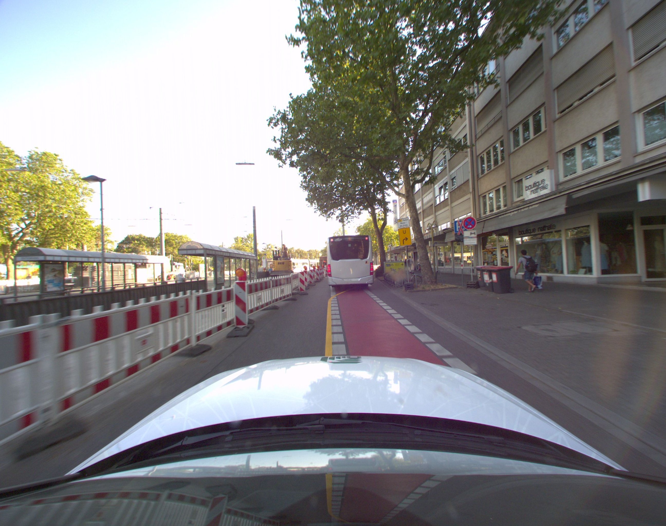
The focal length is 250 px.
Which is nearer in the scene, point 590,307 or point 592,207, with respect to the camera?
point 590,307

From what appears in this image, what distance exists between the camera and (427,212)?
28.2 meters

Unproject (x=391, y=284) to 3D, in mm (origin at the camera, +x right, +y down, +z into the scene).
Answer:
(3583, 1527, 16442)

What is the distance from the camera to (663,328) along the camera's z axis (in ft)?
14.9

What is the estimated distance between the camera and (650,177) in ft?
21.8

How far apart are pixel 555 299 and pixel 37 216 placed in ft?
179

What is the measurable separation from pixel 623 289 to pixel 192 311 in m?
13.0

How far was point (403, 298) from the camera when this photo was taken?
1033 cm

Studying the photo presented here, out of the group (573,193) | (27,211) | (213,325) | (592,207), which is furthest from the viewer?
(27,211)

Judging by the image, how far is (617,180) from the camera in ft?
22.8

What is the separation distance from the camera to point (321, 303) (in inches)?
380

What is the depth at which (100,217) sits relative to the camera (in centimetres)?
815

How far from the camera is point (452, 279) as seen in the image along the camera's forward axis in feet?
53.4

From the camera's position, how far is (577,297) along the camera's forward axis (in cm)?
791

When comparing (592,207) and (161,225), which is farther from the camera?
(161,225)

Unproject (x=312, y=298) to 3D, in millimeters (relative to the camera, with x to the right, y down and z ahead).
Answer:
(-1173, 1648, 11389)

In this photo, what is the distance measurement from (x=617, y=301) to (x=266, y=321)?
9.70m

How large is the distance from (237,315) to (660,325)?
8.55m

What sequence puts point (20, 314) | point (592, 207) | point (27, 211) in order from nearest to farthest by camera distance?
1. point (20, 314)
2. point (592, 207)
3. point (27, 211)

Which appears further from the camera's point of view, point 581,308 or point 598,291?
point 598,291

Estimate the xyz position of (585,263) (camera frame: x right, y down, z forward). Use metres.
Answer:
(10.70, 0.08, 10.78)

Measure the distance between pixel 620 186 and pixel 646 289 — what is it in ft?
11.3

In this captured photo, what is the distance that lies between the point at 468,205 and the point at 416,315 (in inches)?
618
